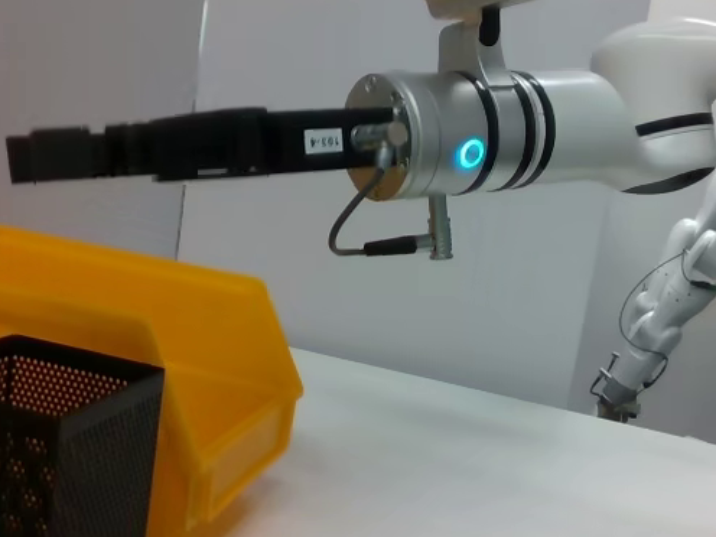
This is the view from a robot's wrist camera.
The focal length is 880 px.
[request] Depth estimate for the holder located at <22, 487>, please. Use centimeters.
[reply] 29.2 cm
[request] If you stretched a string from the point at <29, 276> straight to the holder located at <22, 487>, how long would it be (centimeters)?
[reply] 26.7 cm
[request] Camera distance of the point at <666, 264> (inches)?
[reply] 78.7 in
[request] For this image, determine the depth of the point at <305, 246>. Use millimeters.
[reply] 846 mm
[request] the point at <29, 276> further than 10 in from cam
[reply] Yes
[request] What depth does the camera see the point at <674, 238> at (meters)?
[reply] 2.191 m
